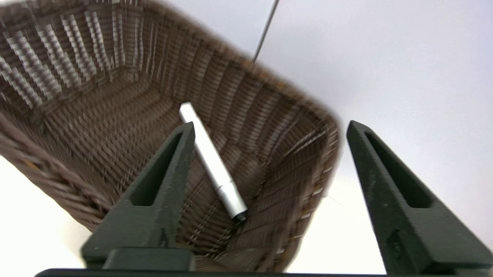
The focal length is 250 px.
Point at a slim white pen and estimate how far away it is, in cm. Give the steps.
Position in the image: (212, 162)
Opposite edges: (204, 167), (221, 158)
Size in pixels = sqrt((221 - 204)**2 + (167 - 158)**2) = 19 px
Real size ~ 2.0 cm
Distance = focal length * real size / size in pixels = 250 * 2.0 / 19 = 26.3 cm
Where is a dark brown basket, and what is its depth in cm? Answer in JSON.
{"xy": [96, 115], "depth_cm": 27.3}
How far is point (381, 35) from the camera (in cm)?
18.9
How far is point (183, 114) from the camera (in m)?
0.300
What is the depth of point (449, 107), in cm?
19.3
